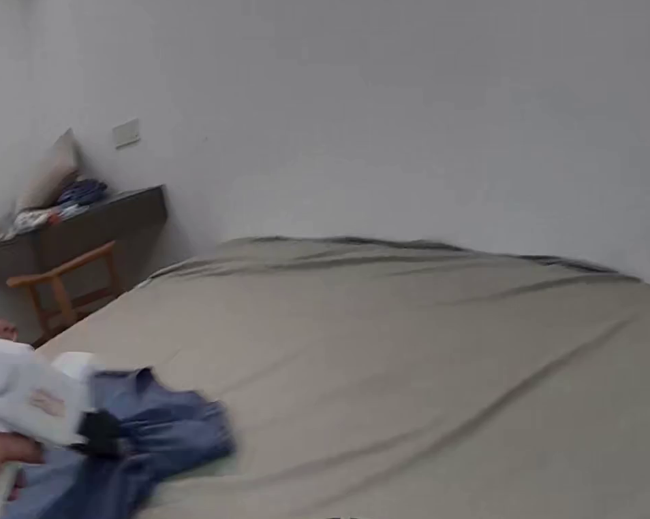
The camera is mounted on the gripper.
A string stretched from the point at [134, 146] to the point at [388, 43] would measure 105.6 centimeters.
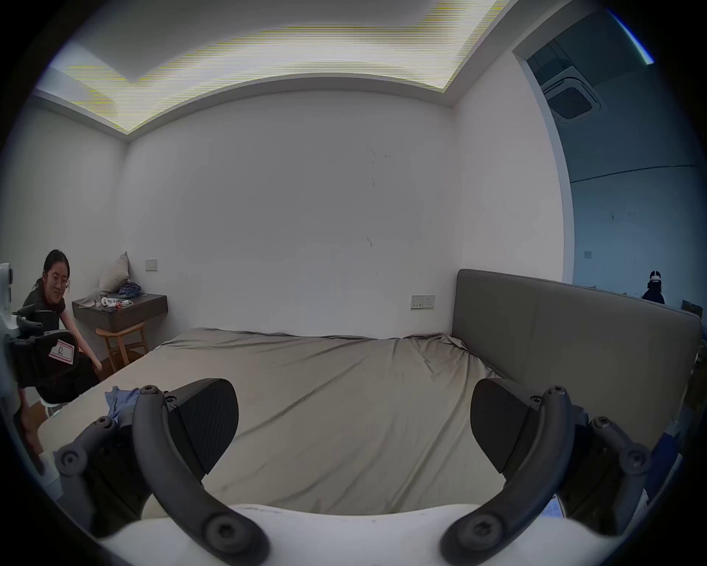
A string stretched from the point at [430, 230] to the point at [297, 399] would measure 125.2 centimeters.
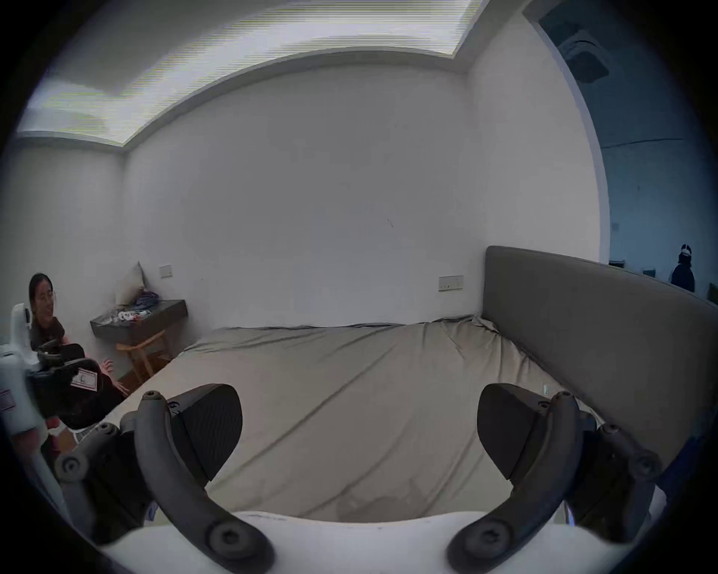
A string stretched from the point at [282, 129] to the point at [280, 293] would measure 108.0 centimeters.
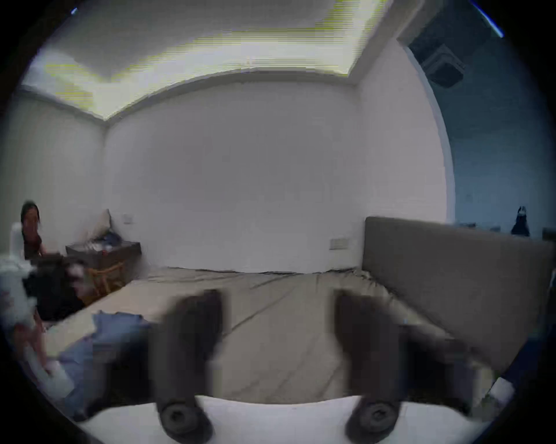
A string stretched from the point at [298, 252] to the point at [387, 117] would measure 135.1 centimeters.
